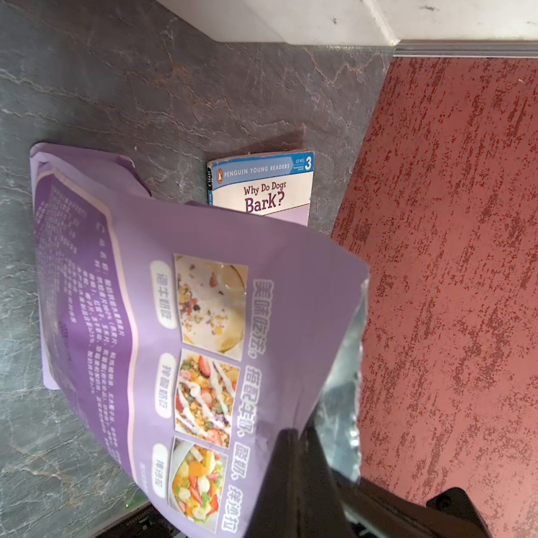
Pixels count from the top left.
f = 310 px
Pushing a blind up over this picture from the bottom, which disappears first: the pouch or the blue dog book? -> The pouch.
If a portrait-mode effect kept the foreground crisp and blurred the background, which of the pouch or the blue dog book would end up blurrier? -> The blue dog book.
